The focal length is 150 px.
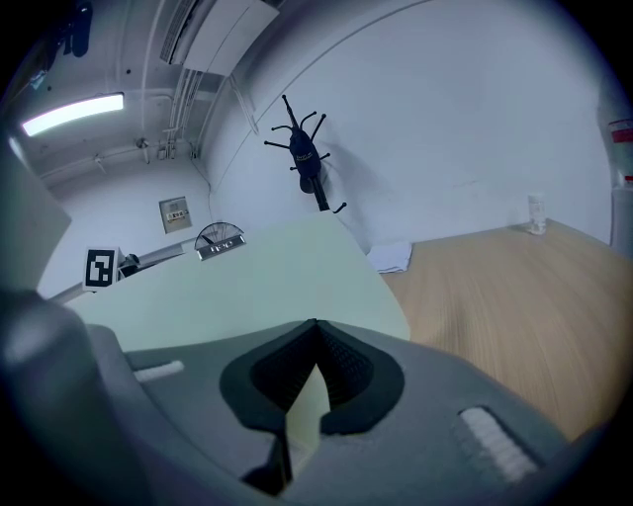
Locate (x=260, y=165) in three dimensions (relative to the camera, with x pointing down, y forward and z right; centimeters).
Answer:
(-76.1, 123.6, -52.9)

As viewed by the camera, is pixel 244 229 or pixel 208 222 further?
pixel 208 222

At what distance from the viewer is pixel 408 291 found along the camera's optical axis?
368 mm

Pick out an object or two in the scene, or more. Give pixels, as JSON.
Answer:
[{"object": "pale green sheet", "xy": [246, 287]}]

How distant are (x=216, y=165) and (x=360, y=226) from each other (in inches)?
88.99

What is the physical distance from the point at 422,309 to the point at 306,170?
2.461 ft

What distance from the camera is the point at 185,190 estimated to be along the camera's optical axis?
6.240 feet

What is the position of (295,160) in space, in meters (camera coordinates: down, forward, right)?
(-0.441, 0.691, -0.114)

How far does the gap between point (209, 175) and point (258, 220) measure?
1599 millimetres

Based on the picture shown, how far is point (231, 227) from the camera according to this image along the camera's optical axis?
5.307ft

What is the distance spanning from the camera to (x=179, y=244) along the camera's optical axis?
1.847 meters

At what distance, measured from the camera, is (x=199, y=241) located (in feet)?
5.075

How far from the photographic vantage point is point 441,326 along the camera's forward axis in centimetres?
22.0

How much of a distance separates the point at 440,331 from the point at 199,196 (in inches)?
121.13

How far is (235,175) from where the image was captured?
1535 mm

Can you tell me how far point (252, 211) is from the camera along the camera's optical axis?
5.023 feet

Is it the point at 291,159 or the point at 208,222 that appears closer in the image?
the point at 291,159

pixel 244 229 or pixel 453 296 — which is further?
pixel 244 229
